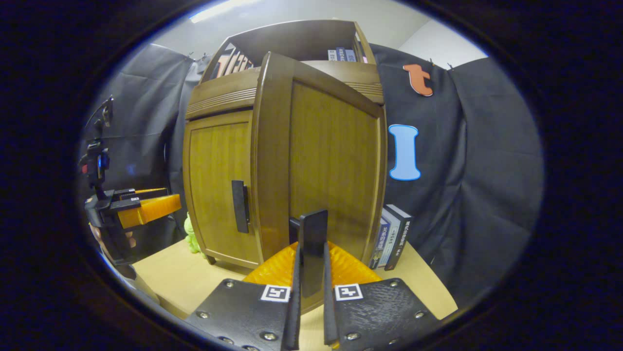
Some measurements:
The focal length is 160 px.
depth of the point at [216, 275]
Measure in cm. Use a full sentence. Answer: From the lens, the point at [216, 275] is about 38.2 cm away.
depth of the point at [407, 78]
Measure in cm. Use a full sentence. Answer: From the lens, the point at [407, 78] is about 58.9 cm away.
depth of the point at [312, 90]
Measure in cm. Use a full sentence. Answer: From the lens, the point at [312, 90] is about 18.4 cm away.
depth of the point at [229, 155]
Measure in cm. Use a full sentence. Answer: From the lens, the point at [229, 155] is about 33.8 cm away.
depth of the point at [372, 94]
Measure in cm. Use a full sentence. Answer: From the lens, the point at [372, 94] is about 28.6 cm away.
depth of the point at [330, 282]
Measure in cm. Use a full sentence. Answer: From the lens, the point at [330, 282] is about 7.6 cm away.
